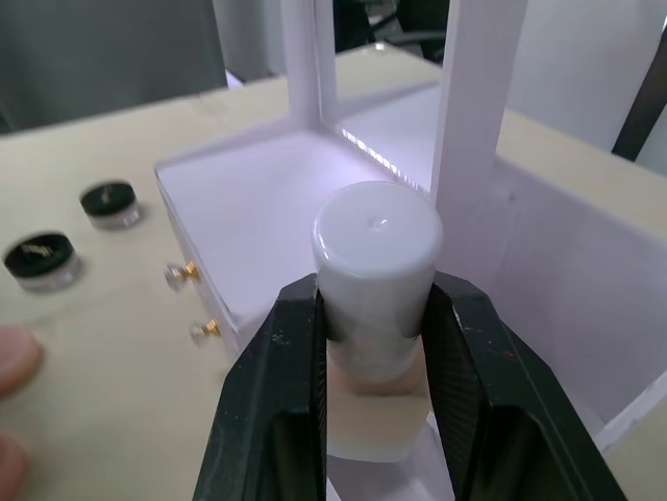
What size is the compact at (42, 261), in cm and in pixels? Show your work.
Physical size: about 5.3 cm
Endpoints: (30, 237), (56, 289)
Size in pixels = sqrt((56 - 30)^2 + (289 - 237)^2) = 58 px
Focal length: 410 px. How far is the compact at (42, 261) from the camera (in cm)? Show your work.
Distance from the camera = focal length * physical size / size in pixels = 410 * 5.3 / 58 = 37.5 cm
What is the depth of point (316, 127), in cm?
30.8
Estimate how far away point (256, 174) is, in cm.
26.2
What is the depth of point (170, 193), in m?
0.249
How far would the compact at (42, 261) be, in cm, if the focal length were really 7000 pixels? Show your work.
Distance from the camera = focal length * physical size / size in pixels = 7000 * 5.3 / 58 = 639.7 cm
